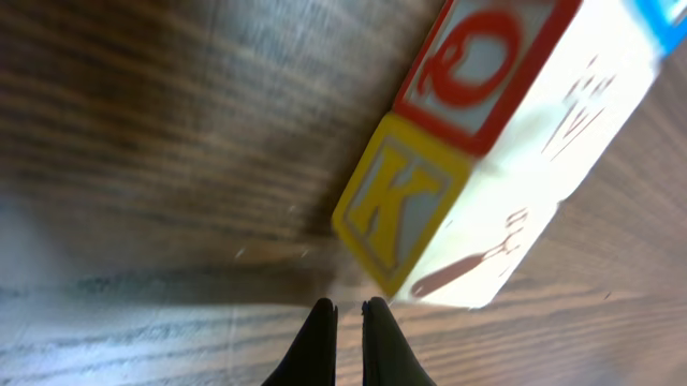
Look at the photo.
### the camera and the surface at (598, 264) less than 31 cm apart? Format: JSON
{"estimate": true}

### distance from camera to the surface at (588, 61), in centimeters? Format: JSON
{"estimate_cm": 5.4}

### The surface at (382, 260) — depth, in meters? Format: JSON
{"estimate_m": 0.070}

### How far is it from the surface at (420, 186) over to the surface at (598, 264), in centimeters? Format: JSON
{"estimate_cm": 16.2}

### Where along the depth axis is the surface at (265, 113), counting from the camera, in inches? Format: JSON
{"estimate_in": 2.7}

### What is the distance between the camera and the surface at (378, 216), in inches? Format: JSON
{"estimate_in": 2.9}

